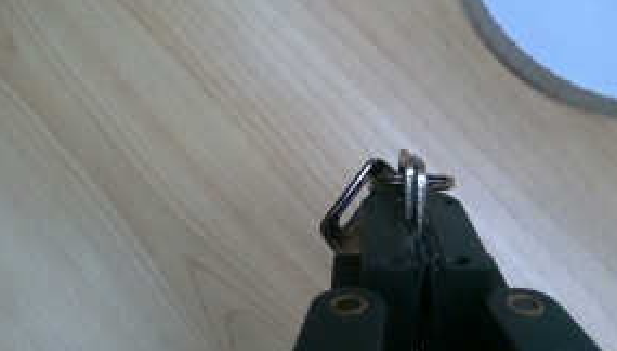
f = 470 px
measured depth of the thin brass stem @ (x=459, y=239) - can't see any thin brass stem
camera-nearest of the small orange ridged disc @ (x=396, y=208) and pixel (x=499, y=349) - can't see any small orange ridged disc
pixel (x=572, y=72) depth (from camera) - 0.197 meters
